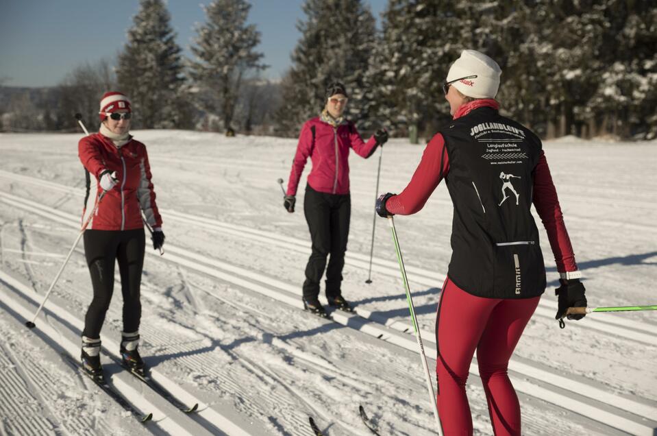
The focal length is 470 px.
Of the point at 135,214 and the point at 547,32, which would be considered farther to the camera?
the point at 547,32

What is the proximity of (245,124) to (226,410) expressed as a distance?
40.9m

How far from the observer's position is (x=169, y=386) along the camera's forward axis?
3434 mm

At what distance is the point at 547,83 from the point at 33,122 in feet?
201

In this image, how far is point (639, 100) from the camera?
68.6 ft

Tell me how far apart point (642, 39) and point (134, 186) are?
25016 mm

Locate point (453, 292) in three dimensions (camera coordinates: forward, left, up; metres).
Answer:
(2.11, -0.56, -0.33)

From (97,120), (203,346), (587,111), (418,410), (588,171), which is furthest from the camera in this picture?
(97,120)

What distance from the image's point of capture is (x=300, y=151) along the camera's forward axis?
4758mm

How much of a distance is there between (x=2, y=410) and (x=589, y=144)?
2226 centimetres

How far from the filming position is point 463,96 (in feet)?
6.97

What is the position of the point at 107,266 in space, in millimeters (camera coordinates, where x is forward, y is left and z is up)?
(3396, 1587, -346)

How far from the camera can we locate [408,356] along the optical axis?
3928 millimetres

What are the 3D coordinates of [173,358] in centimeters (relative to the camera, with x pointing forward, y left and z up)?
(385, 126, -114)

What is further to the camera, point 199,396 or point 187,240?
point 187,240

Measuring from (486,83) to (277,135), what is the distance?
33248mm

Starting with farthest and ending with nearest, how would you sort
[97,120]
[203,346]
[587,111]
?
[97,120]
[587,111]
[203,346]

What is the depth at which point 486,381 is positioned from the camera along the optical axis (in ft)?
7.25

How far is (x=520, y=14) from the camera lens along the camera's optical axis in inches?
925

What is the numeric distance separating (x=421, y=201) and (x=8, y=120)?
241 feet

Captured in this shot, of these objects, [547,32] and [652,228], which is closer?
[652,228]

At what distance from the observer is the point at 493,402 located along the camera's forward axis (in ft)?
7.06

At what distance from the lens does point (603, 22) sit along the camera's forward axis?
70.2ft
